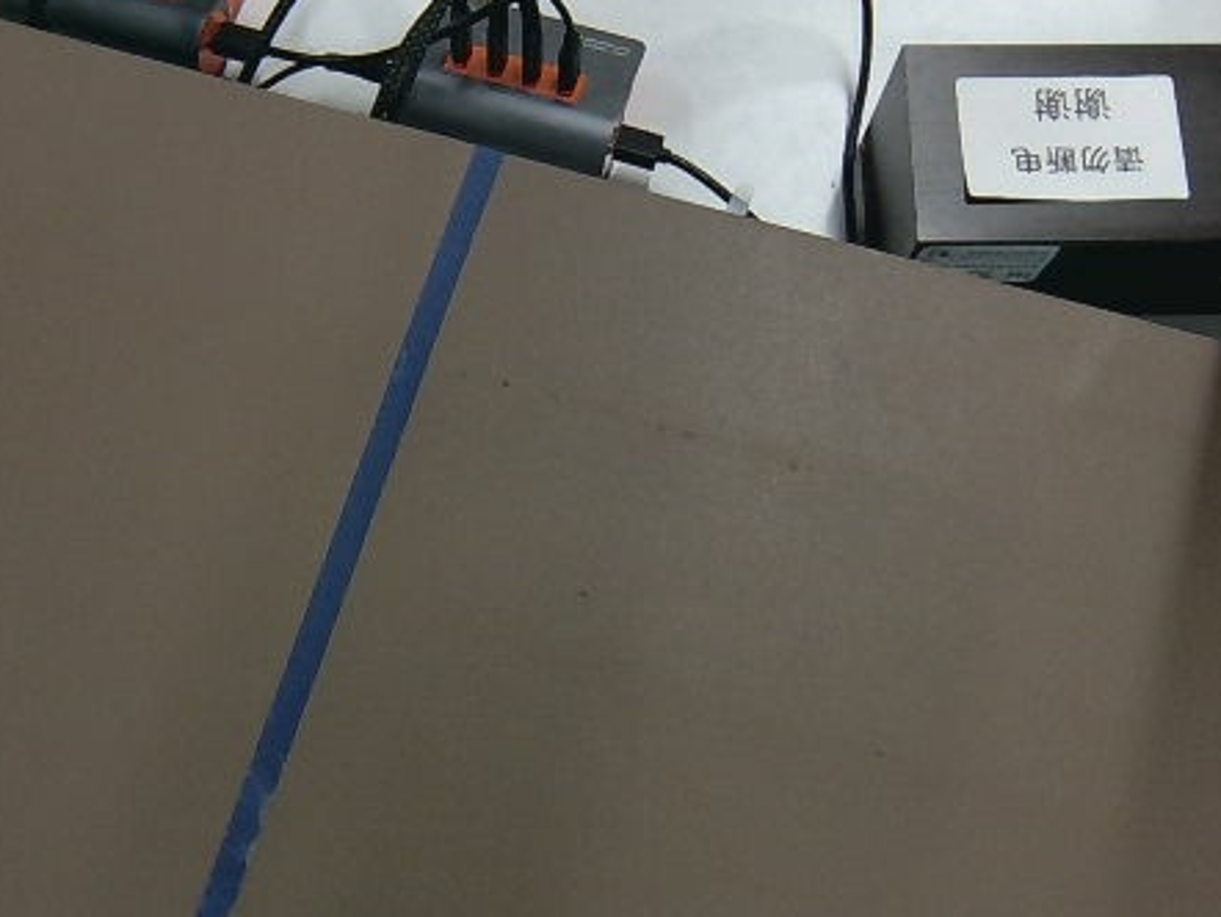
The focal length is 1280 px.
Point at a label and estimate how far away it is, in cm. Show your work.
Location: (1045, 139)
Endpoints: (963, 140), (1181, 137)
Size in the image = √((1181 − 963)² + (140 − 137)²) = 218 px
True size ≈ 8.0 cm
Distance from the camera = focal length × true size / size in the image = 1280 × 8.0 / 218 = 47.0 cm
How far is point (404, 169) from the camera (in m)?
0.430
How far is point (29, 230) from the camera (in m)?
0.428
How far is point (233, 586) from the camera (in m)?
0.398
